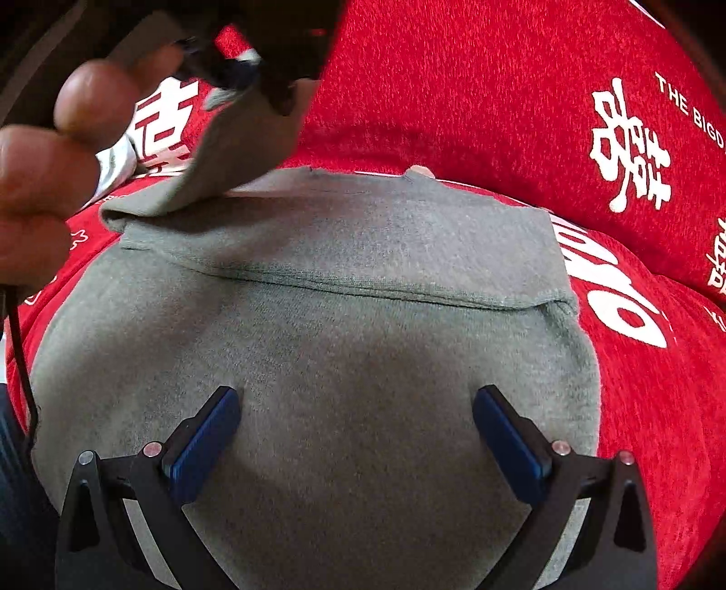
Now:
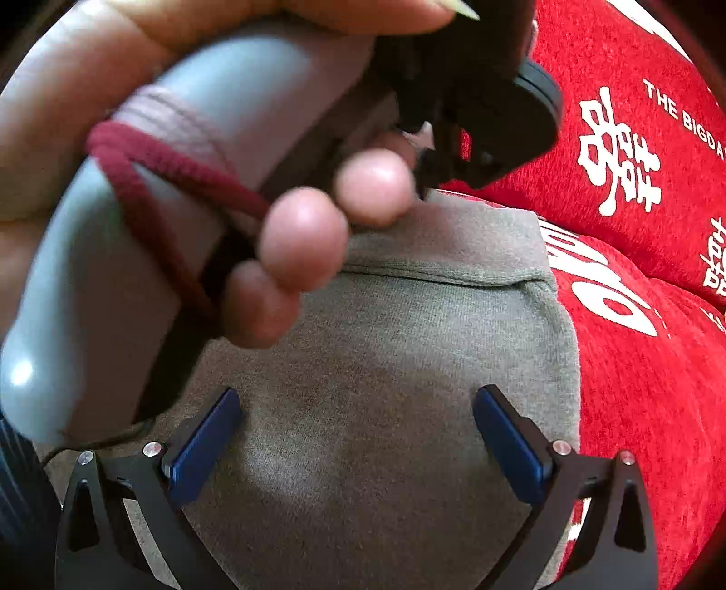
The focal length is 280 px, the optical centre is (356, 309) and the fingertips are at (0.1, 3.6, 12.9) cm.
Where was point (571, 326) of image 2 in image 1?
[594, 359]
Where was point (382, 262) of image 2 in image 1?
[393, 285]
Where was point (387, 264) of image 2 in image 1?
[399, 288]
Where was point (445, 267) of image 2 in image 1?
[463, 290]
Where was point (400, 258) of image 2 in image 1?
[413, 281]
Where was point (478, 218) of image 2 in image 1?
[491, 220]
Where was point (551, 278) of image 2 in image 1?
[573, 299]
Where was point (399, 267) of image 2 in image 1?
[413, 290]
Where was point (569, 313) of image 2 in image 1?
[589, 336]
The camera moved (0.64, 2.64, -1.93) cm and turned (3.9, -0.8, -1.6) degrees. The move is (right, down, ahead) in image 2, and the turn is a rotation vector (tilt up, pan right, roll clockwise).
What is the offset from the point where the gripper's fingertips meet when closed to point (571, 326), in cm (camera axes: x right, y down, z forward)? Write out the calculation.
Same point in image 1: (594, 359)
Lens distortion: too large to triangulate
Estimated depth ~ 11.7 cm
Right of the camera ~ 11.5 cm
Down from the camera ~ 0.9 cm
Offset = (right, down, depth) - fingertips = (11.5, 0.9, 11.7) - (0.1, 3.6, 12.9) = (11.4, -2.7, -1.2) cm
Between the fingers? no
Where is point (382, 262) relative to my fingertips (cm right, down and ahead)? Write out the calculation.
Same point in image 1: (393, 285)
Lens distortion: small
Without the rotation = (393, 285) rotated by (-3.9, 0.8, 1.6) degrees = (397, 305)
Disparity in y = 305 - 262 = 43 px
Pixels from centre = 305 - 309 = -4 px
Depth = (focal length * move down - pixels from centre * move ahead) / disparity = (280 * 2.64 - (-4) * (-1.93)) / 43 = (739.2 - 7.72) / 43 = 731.48 / 43 = 17.0 cm
Right of the camera = (x - centre x) * depth / focal length = (382 - 356) * 17.0 / 280 = 1.6 cm
Down from the camera = (y - centre y) * depth / focal length = (262 - 309) * 17.0 / 280 = -2.9 cm
Offset = (right, down, depth) - fingertips = (1.6, -2.9, 17.0) - (0.1, 3.6, 12.9) = (1.5, -6.5, 4.1) cm
Between the fingers? no
